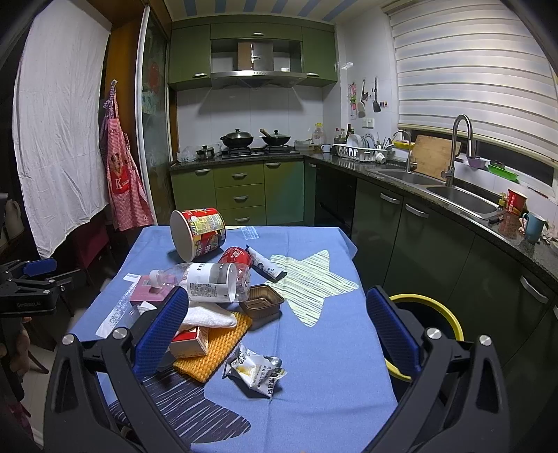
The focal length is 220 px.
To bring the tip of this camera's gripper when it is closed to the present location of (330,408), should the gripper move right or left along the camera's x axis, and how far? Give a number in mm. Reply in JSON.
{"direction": "right", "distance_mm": 71}

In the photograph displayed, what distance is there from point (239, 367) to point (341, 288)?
0.266 m

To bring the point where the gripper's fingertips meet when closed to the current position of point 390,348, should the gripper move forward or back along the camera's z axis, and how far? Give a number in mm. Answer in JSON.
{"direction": "back", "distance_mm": 49}

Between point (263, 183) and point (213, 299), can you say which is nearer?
point (213, 299)

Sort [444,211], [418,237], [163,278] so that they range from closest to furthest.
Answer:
1. [163,278]
2. [444,211]
3. [418,237]

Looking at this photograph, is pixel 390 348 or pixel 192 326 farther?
pixel 192 326

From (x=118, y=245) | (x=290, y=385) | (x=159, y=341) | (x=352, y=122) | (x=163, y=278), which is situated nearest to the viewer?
(x=159, y=341)

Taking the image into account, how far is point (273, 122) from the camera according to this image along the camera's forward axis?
229.9cm

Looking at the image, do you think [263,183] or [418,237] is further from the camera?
[263,183]

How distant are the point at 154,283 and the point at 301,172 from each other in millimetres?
1915

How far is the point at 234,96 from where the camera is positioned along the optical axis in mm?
2065

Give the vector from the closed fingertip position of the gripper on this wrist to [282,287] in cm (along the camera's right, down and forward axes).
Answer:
(1.4, 8.2, 30.7)

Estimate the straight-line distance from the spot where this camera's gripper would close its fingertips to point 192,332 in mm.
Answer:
204

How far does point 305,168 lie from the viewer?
6.599 ft

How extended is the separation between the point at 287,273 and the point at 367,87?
2.045 m

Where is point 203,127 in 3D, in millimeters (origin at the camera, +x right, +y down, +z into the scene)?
(-811, -1159, 2126)

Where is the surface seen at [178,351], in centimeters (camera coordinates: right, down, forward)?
(-13.7, 17.1, 24.6)

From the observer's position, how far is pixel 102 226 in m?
1.237

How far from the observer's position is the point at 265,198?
208.9 centimetres

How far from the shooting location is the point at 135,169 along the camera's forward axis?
117.4 cm

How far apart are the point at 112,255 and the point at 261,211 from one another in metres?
1.481

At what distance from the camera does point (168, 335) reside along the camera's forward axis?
88 mm

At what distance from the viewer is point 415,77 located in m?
1.101

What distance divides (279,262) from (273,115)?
88.78 inches

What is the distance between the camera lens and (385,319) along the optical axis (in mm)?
89

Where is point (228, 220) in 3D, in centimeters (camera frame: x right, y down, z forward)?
(-46.1, -10.1, 209.3)

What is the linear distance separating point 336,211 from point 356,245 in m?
0.336
